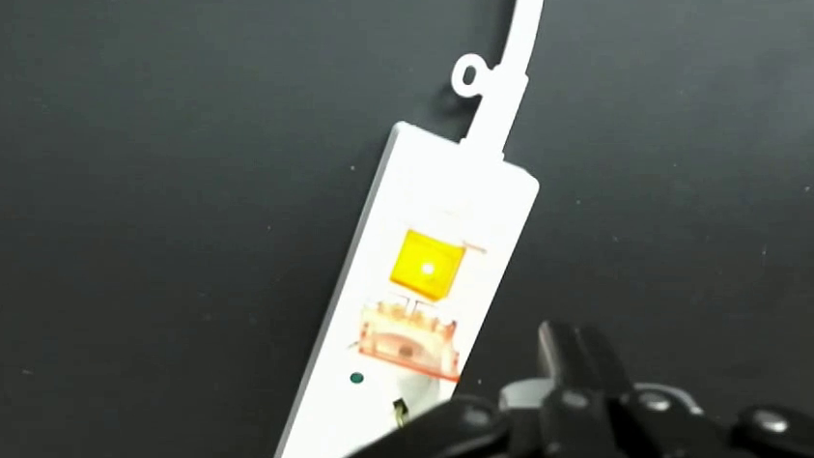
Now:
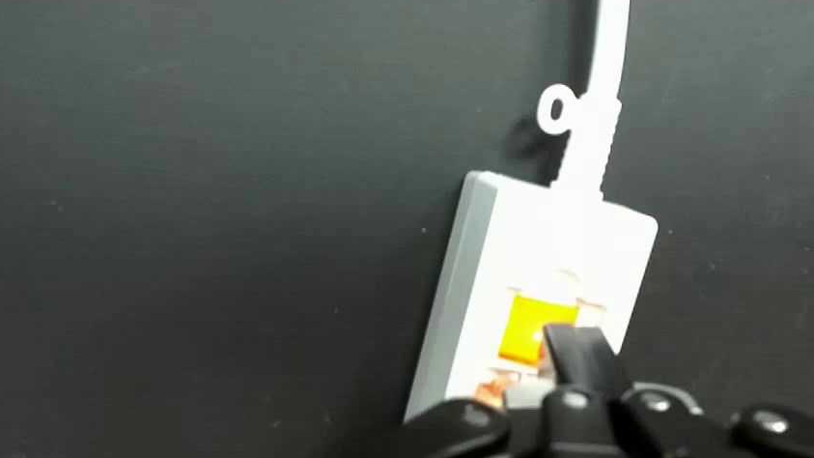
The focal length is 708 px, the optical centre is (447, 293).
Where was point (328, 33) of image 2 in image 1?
out of view
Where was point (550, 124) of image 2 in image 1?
[463, 87]
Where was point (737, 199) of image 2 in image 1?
[644, 182]
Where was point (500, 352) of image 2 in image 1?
[392, 276]
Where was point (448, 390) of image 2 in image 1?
[342, 302]
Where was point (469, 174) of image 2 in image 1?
[396, 125]
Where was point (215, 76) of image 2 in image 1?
[185, 11]
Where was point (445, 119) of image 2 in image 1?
[381, 73]
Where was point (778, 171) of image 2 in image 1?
[686, 161]
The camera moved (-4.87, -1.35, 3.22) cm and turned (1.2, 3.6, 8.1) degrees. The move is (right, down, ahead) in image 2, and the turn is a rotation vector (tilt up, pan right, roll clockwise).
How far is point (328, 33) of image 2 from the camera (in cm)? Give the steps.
Match in image 1: out of view, so can't triangulate
Estimated depth ≈ 20.4 cm
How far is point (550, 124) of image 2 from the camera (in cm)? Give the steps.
Match in image 1: (463, 87)
Lens distortion: small
Without the rotation = (463, 87) rotated by (-1.2, -3.6, -8.1) degrees = (391, 106)
Disparity in x = 391 - 550 = -159 px
Pixels from centre = 391 - 447 = -56 px
Depth = (focal length × move right - pixels from centre × move ahead) / disparity = (708 × (-4.87) - (-56) × 3.22) / (-159) = (-3447.96 - (-180.32)) / (-159) = -3267.64 / (-159) = 20.6 cm
